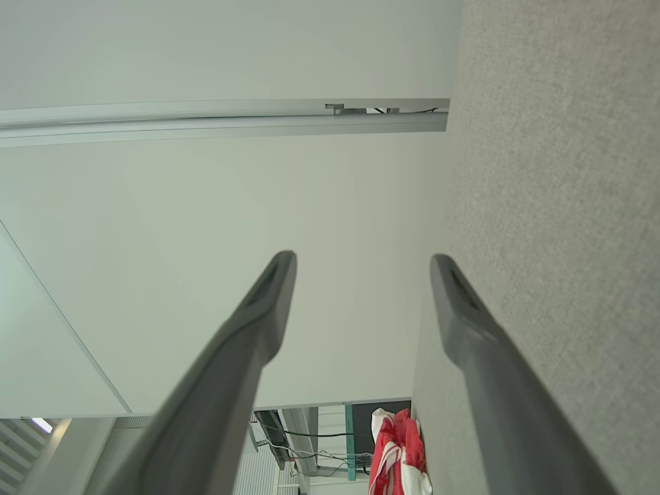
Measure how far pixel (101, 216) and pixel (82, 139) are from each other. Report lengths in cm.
17.3 cm.

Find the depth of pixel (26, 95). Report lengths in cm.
62.4 cm.

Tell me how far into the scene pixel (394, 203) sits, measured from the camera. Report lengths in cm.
74.6 cm.

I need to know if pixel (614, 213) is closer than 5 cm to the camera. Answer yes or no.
No.

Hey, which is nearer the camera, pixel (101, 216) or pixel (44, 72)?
Pixel (44, 72).

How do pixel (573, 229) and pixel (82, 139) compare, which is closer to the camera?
Pixel (573, 229).

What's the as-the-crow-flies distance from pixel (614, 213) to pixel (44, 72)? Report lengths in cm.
82.1 cm.

